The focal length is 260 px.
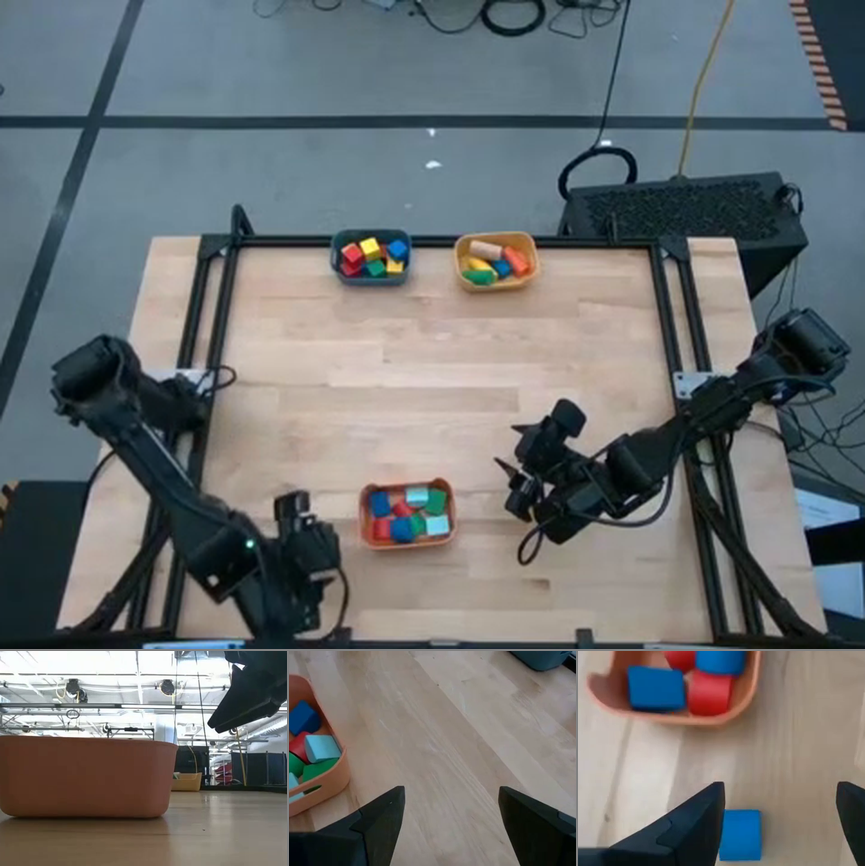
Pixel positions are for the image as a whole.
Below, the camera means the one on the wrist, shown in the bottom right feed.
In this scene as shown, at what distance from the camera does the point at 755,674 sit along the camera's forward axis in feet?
0.533

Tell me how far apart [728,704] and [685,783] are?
0.072 m

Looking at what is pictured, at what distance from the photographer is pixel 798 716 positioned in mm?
216

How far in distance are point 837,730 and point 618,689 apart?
0.564ft

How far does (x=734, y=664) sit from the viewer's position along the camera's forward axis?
0.196 m

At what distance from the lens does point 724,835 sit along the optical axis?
0.192m

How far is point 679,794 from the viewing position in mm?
217

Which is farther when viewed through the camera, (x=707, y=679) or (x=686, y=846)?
(x=707, y=679)

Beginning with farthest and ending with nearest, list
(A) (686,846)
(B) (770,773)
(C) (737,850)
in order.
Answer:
(B) (770,773) > (C) (737,850) > (A) (686,846)

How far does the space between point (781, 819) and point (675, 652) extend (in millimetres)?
155

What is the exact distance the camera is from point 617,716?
0.227 meters

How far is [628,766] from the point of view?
0.222m

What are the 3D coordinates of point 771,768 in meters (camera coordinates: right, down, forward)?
(0.042, 0.008, 0.214)

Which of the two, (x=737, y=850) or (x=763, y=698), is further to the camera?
(x=763, y=698)

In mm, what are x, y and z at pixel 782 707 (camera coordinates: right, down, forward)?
(52, -43, 217)

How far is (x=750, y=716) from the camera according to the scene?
0.219 meters
